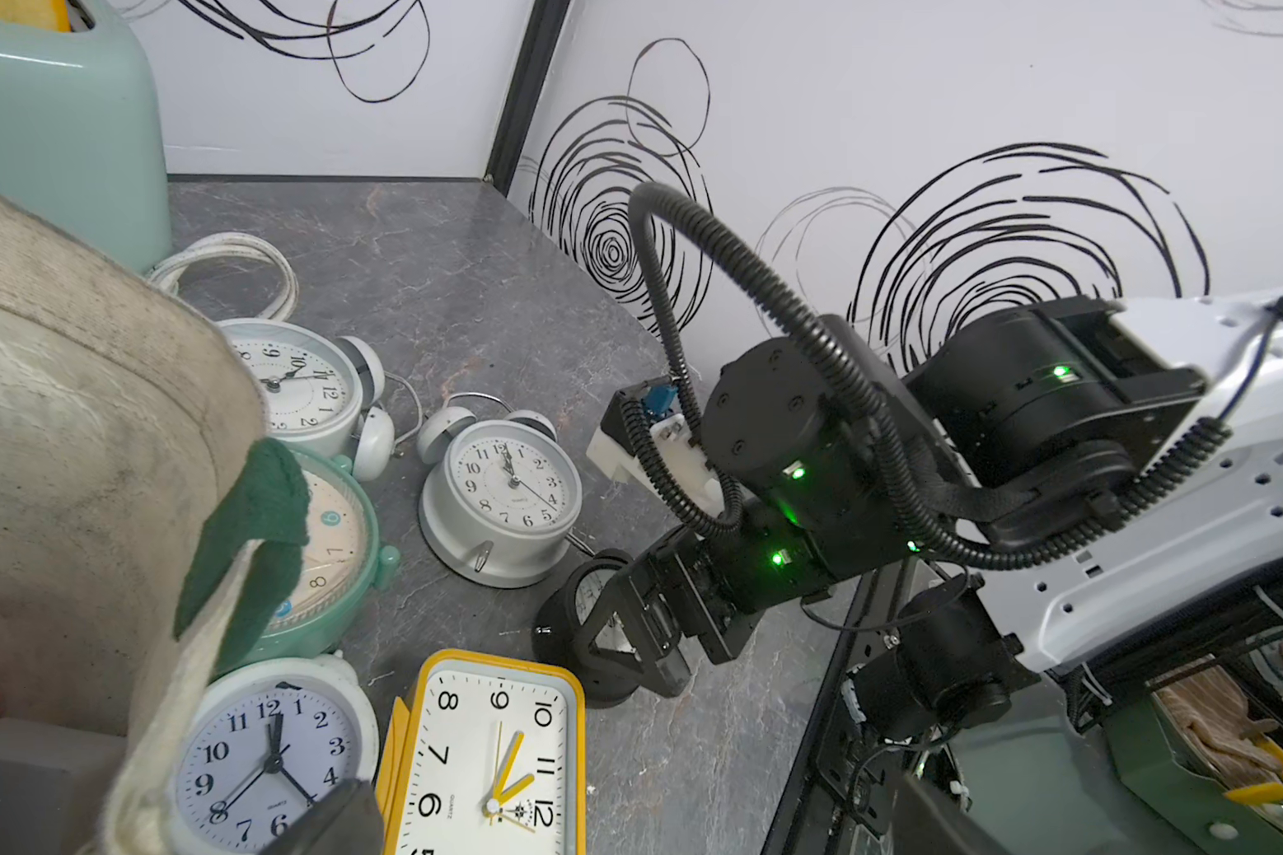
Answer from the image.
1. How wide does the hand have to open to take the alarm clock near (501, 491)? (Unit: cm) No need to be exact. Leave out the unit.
11
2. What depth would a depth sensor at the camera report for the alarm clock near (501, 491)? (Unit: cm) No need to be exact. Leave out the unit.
40
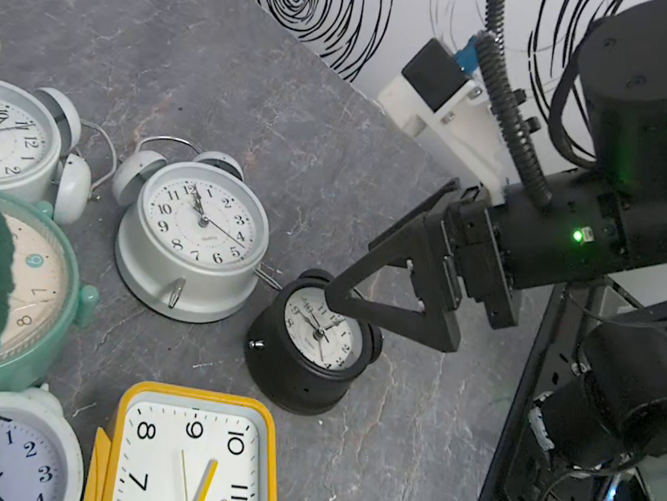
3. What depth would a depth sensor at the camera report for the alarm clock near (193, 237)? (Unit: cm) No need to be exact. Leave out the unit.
40
